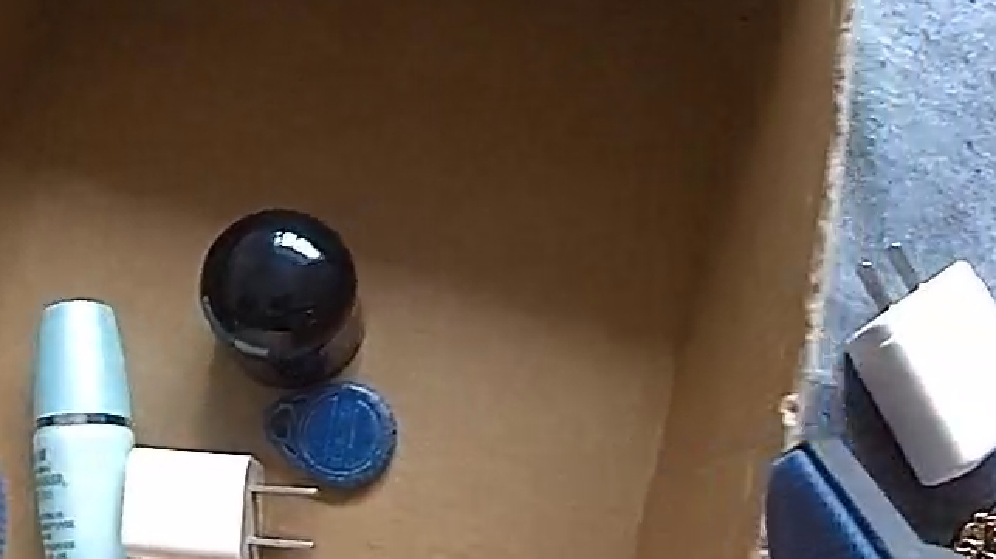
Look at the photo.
Input: If the robot must leave behind whichever item appears nearer the bottom of the photo, which of the blue key fob or the black domed jar does it take?
Output: The black domed jar
Input: Does moving the black domed jar to the image centre require increasing its x-coordinate?
Output: Yes
Input: Suppose the picture is shown in a mirror. Does the black domed jar then appear on the left?
Output: No
Input: Sliding a ruler held flat across the picture from its bottom edge upward, which of the black domed jar or the white charger does the ruler reach first?
Output: The white charger
Input: Relative to the white charger, is steering to the left a move away from or toward it?
Output: Toward
Input: Shifting my gaze from the blue key fob to the pale teal bottle near <87, 474> in this shot, do my eyes move left or right?
Output: Left
